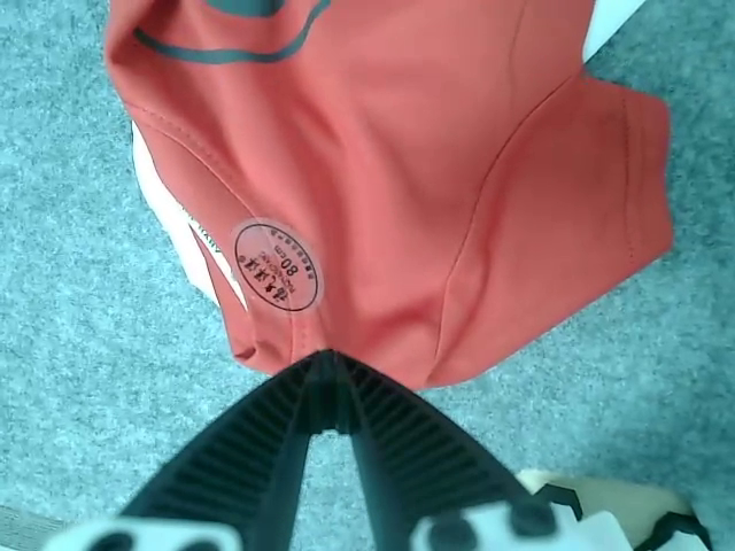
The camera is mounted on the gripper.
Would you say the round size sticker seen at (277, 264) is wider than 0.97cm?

Yep.

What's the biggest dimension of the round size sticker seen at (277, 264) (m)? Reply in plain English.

From one end to the other, the round size sticker seen at (277, 264) is roughly 0.035m.

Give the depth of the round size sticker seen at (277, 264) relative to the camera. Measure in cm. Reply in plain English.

The distance between the lens and the round size sticker seen at (277, 264) is 17.3cm.

